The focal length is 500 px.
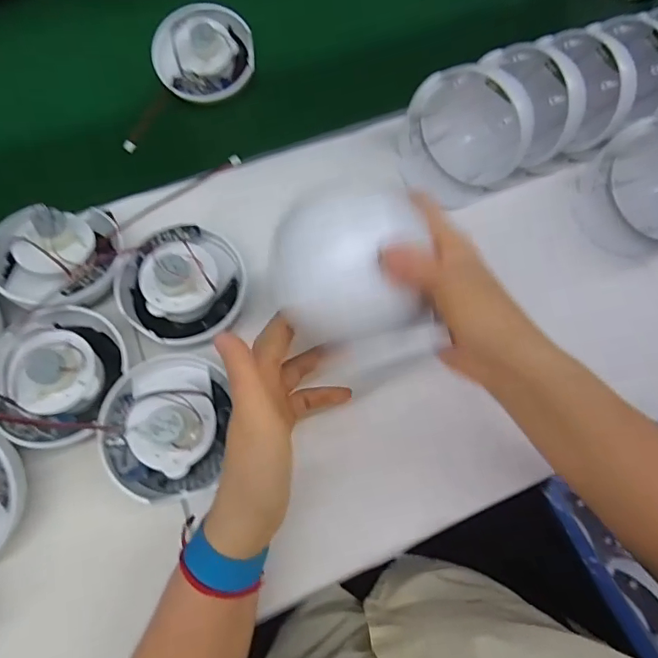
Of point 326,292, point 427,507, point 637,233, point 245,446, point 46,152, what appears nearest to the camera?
point 245,446

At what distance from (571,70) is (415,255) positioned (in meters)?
0.294

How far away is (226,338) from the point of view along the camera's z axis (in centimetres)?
28.1

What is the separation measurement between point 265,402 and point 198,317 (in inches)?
6.62

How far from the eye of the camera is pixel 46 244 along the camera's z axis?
1.214 ft

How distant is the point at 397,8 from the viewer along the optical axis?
78.3 centimetres

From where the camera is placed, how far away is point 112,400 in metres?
0.378

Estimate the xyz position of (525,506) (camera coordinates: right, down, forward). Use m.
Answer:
(0.194, 0.173, 0.532)

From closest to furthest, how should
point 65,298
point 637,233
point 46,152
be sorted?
point 65,298 < point 637,233 < point 46,152

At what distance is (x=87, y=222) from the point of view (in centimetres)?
42.0

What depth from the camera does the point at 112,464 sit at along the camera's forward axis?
368 millimetres

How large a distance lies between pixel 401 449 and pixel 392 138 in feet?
1.019

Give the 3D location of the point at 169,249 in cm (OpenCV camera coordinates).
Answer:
(-13.1, -6.6, 39.3)

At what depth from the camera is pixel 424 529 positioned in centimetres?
45.8

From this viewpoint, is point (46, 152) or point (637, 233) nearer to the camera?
point (637, 233)

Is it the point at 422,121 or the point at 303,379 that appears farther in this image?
the point at 422,121

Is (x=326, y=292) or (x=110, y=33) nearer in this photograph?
(x=326, y=292)

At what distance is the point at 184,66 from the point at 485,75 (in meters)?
0.304

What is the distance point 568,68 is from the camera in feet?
1.415

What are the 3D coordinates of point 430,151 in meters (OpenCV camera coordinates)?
(0.104, -0.186, 0.507)

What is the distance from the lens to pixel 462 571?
0.480m

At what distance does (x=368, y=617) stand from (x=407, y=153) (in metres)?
0.420

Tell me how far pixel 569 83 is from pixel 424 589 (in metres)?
0.447
